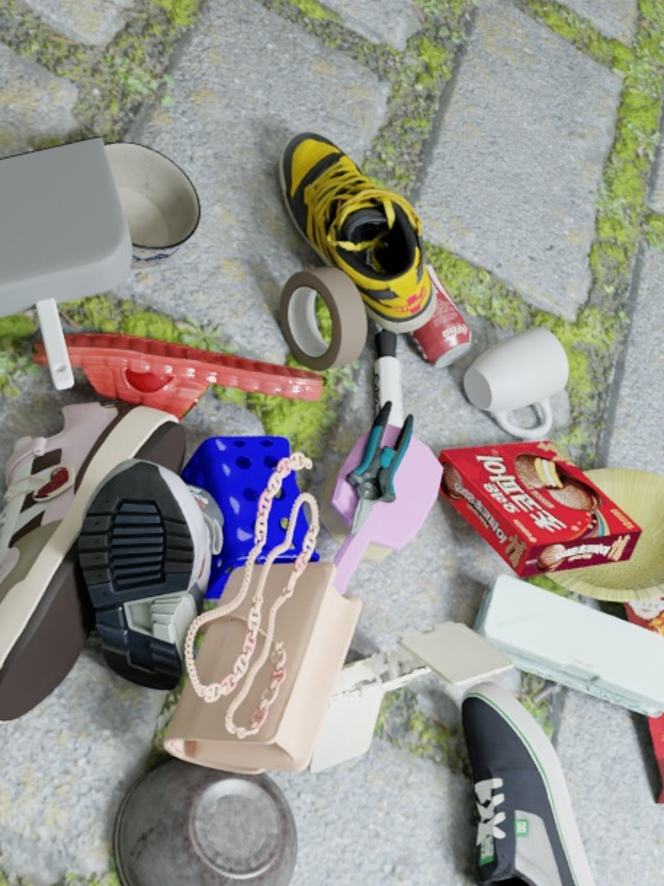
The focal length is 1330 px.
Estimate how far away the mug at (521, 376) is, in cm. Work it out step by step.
Opposite edges: (531, 328), (531, 439)
True size parallel to the image plane ~ 11.2 cm
Size in the image = 439 - 328 = 111 px
Distance from the camera = focal length * true size / size in the image = 1330 * 11.2 / 111 = 134.2 cm
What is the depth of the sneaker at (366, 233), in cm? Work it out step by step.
Opposite edges: (287, 144), (431, 314)
True size parallel to the image plane ~ 21.2 cm
Size in the image = sqrt((431 - 287)**2 + (314 - 144)**2) = 223 px
Distance from the camera = focal length * true size / size in the image = 1330 * 21.2 / 223 = 126.4 cm
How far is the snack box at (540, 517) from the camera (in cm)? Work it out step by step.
Opposite edges: (440, 453), (631, 555)
True size parallel to the image plane ~ 20.4 cm
Size in the image = sqrt((631 - 440)**2 + (555 - 453)**2) = 217 px
Distance from the camera = focal length * true size / size in the image = 1330 * 20.4 / 217 = 125.0 cm
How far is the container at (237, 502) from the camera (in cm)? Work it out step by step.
Opposite edges: (194, 451), (221, 597)
True size parallel to the image plane ~ 12.4 cm
Size in the image = sqrt((221 - 194)**2 + (597 - 451)**2) = 148 px
Distance from the camera = focal length * true size / size in the image = 1330 * 12.4 / 148 = 111.4 cm
